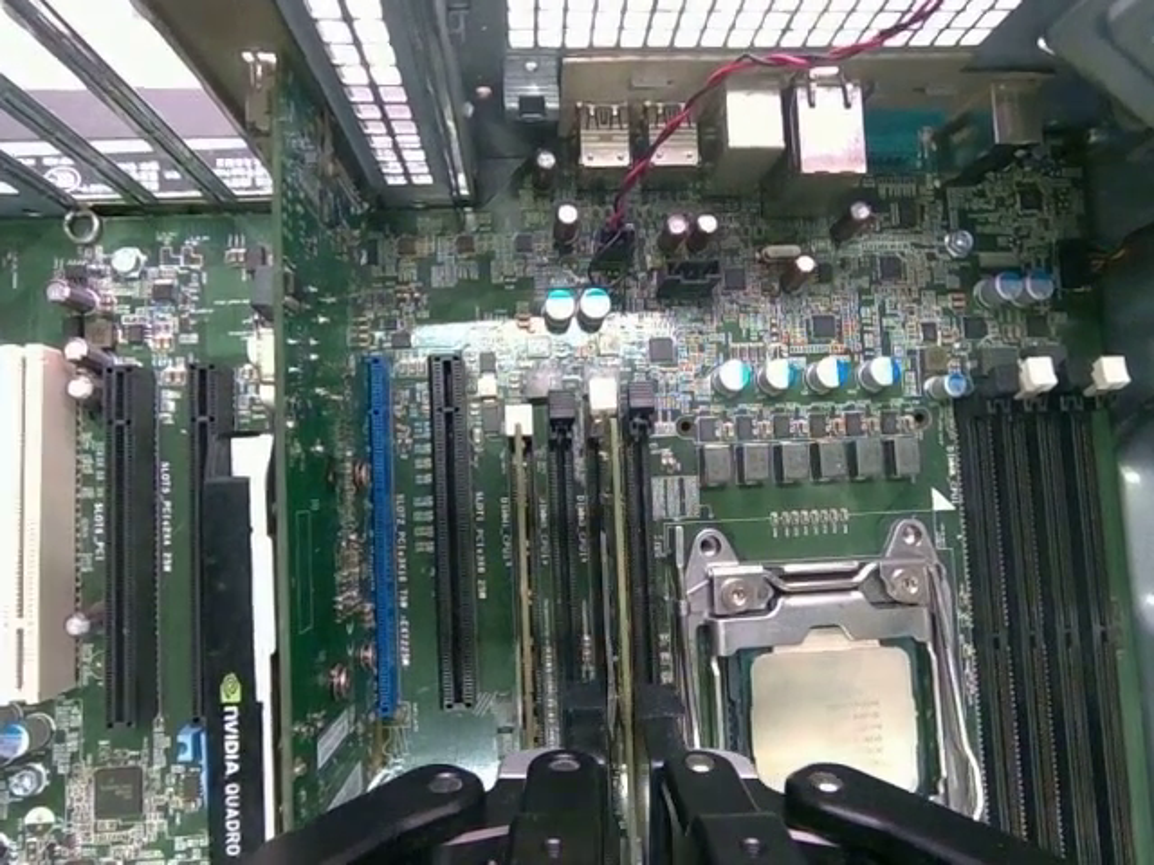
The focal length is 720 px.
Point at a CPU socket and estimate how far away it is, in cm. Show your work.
Position in the image: (832, 676)
Edges: (678, 679), (958, 666)
Size in pixels = √((958 − 678)² + (679 − 666)²) = 280 px
True size ≈ 7.5 cm
Distance from the camera = focal length × true size ÷ size in pixels = 720 × 7.5 ÷ 280 = 19.3 cm
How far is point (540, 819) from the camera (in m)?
0.10
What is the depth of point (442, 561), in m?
0.18
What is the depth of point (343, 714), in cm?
14.4
